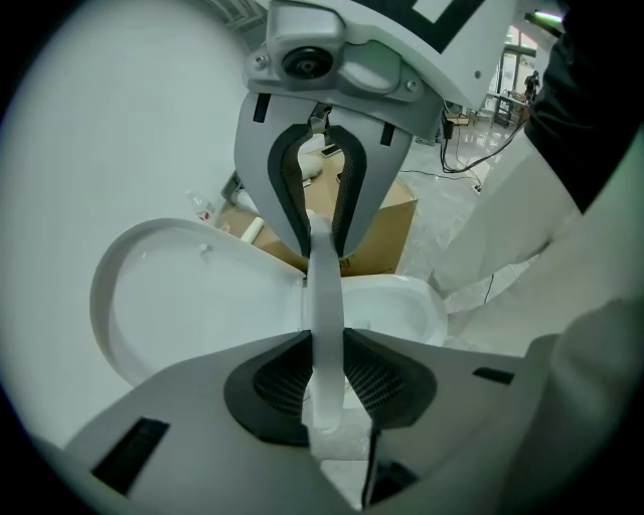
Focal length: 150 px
What is the depth value of pixel x=304, y=289 in millimeters? Digits only. 545
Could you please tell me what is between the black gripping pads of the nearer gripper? A thin white toilet seat
i need the depth for the open bowl at x=398, y=306
I need it in millimeters. Digits only. 567
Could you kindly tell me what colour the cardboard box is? The cardboard box is brown.
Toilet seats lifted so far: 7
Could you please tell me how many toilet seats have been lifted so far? 7 toilet seats
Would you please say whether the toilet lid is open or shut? Open
Estimate the distance between the camera and the thin white toilet seat at x=324, y=292. I need it in millimeters. Digits only. 123
What's the distance from my viewpoint to the cardboard box at x=387, y=225 in millimeters? Digits only. 450
